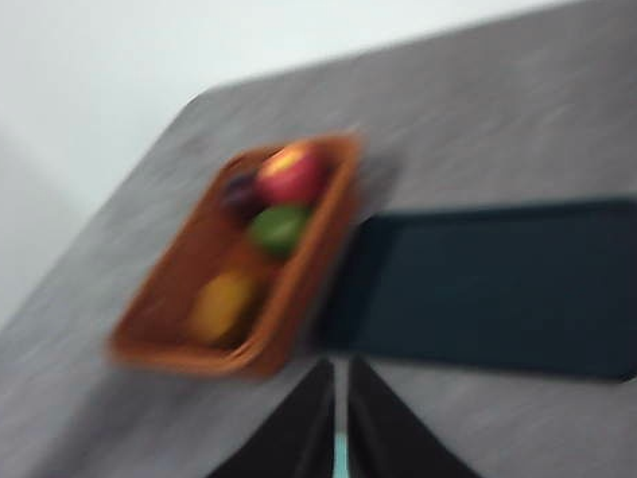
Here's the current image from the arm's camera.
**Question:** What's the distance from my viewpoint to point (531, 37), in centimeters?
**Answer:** 70.3 cm

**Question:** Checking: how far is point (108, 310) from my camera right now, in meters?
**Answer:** 0.738 m

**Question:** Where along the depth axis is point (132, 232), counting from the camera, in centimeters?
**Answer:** 85.0 cm

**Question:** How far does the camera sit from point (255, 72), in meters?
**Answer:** 1.012 m

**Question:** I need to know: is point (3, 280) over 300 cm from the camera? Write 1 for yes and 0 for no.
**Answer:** 0

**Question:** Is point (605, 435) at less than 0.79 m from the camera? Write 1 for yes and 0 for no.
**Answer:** 1

